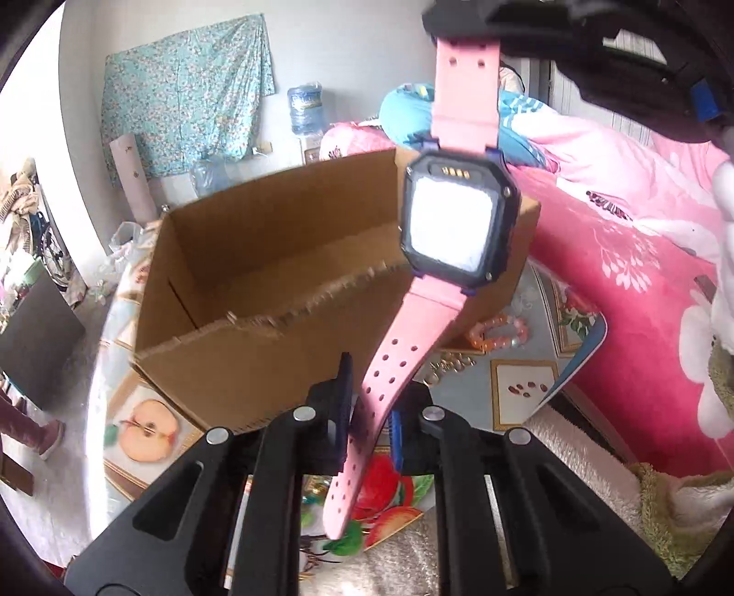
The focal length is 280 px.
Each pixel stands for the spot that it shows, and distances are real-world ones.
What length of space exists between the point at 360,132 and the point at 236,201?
2.073ft

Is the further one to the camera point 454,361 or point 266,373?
point 454,361

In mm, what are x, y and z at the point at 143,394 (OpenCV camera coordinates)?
(-217, 98, 193)

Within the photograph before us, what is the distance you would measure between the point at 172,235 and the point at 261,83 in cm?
201.9

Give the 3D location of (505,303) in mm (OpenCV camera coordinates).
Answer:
(135, 11, 256)

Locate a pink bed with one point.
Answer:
(642, 274)

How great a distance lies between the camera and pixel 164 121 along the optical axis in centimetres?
130.1

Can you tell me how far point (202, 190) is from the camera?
1.639 metres

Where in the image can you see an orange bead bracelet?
(498, 332)

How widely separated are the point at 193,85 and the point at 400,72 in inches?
65.01

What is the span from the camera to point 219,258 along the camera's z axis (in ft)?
0.982

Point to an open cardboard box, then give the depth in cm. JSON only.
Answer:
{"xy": [257, 256], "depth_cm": 32.4}

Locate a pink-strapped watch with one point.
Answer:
[458, 220]

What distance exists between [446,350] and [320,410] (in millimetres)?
172

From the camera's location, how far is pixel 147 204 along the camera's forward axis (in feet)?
4.713

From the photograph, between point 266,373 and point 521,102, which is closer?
point 266,373

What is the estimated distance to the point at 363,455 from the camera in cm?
8.6

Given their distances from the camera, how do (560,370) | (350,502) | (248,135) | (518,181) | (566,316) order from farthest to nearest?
(248,135), (518,181), (566,316), (560,370), (350,502)

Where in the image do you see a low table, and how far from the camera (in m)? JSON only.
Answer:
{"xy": [522, 389], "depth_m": 0.195}

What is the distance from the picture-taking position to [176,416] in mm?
183

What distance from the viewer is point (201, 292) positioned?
295mm

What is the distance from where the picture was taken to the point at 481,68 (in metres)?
0.066
